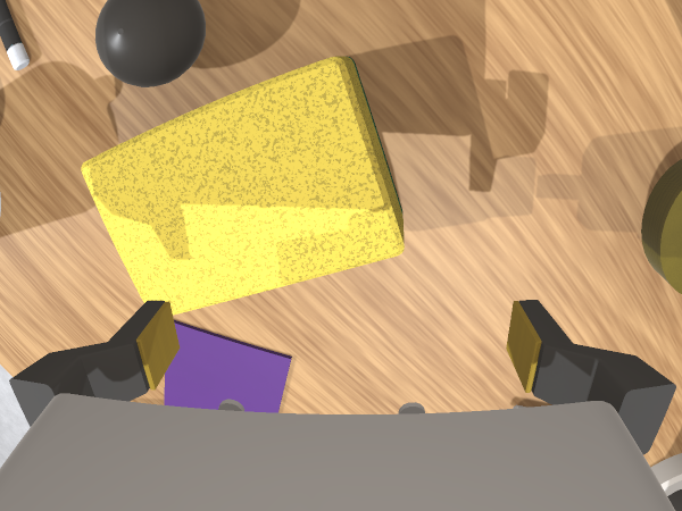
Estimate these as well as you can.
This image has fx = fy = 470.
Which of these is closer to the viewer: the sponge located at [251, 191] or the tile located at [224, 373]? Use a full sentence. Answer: Of the sponge located at [251, 191] and the tile located at [224, 373], the shallower in depth is the sponge.
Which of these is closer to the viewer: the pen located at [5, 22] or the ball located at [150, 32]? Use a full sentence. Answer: Of the pen located at [5, 22] and the ball located at [150, 32], the shallower in depth is the ball.
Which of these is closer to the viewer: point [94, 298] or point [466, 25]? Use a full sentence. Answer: Of point [94, 298] and point [466, 25], the shallower in depth is point [466, 25].
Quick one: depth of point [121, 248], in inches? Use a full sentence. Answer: From the lens, point [121, 248] is about 6.8 inches away.
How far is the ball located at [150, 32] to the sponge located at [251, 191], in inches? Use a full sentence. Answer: The actual distance between the ball located at [150, 32] and the sponge located at [251, 191] is close to 2.6 inches.
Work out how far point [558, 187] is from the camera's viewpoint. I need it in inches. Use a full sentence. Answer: From the viewpoint of this photo, point [558, 187] is 7.2 inches away.
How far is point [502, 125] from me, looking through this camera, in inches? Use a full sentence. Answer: Point [502, 125] sits 6.9 inches from the camera.
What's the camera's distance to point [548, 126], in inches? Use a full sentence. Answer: Point [548, 126] appears at a camera distance of 6.8 inches.
